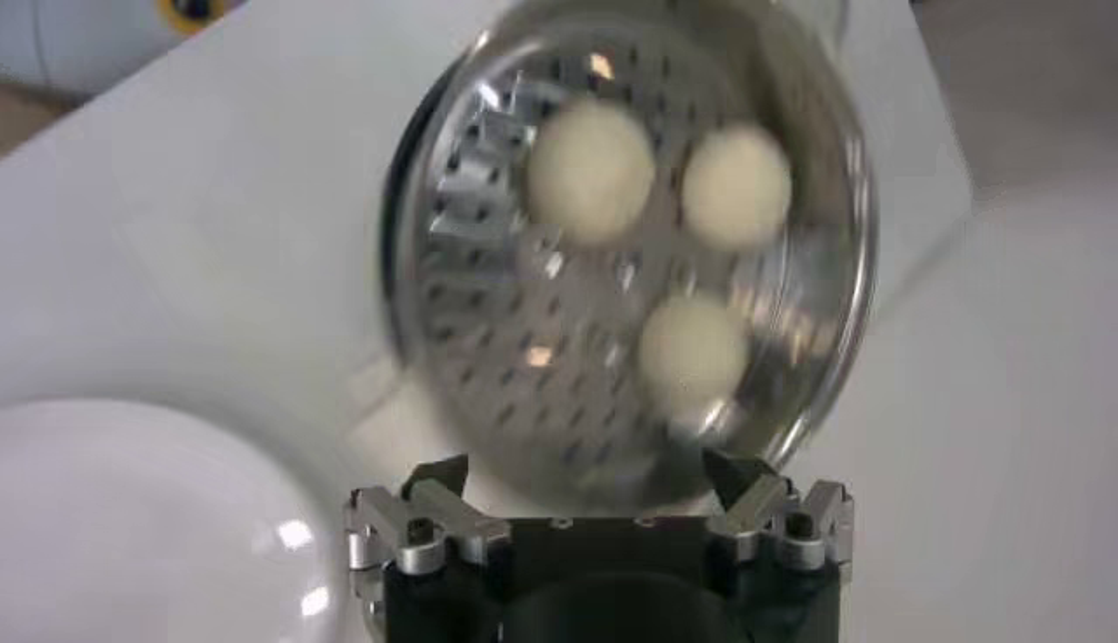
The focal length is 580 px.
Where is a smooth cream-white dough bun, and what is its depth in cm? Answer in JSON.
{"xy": [591, 166], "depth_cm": 31.5}
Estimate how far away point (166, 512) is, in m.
0.408
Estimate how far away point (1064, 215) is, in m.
0.651
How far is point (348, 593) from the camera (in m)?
0.472
